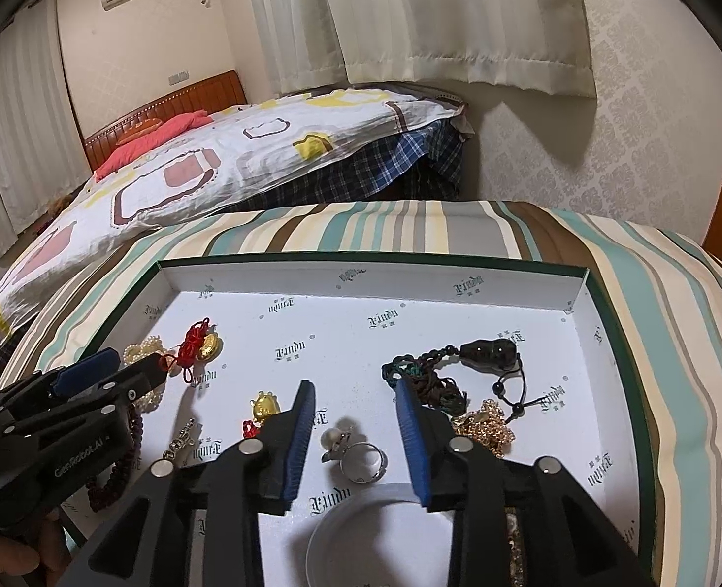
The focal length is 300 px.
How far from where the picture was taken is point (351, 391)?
0.149 metres

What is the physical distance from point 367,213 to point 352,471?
225 mm

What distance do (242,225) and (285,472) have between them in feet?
1.019

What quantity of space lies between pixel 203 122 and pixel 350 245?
199.9 centimetres

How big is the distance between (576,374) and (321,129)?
26.14 inches

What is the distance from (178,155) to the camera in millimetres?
623

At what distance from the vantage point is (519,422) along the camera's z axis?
4.77 inches

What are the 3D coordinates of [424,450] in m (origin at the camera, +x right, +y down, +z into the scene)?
(0.018, 0.043, 0.074)

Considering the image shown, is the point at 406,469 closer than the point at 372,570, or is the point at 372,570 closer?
the point at 372,570

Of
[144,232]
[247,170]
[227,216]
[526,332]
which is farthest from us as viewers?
[247,170]

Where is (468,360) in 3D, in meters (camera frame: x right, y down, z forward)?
(0.056, 0.034, 0.146)

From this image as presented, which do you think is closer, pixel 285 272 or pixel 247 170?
pixel 285 272

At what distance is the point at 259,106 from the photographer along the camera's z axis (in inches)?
49.36

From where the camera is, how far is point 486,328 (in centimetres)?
16.6

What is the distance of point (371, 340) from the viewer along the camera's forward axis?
0.564ft

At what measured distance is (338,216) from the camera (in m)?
0.282

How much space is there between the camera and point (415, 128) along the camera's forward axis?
2.205 feet

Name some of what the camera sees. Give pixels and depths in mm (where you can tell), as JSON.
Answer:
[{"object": "box", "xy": [363, 285], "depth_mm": 193}, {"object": "ring", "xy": [363, 463]}]
